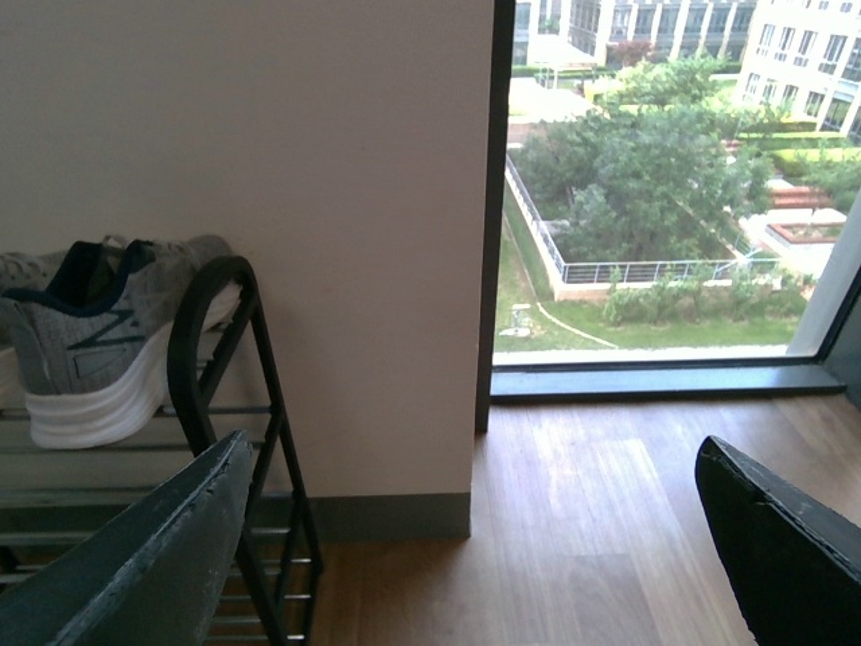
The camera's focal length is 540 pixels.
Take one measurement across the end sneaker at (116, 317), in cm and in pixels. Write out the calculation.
Actual span ≈ 14.6 cm
Edges: (113, 249), (123, 438)
Span in the image = √((123 − 113)² + (438 − 249)²) = 189 px
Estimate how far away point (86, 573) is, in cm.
6.4
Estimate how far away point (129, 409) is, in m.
0.386
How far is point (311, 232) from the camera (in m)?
0.543
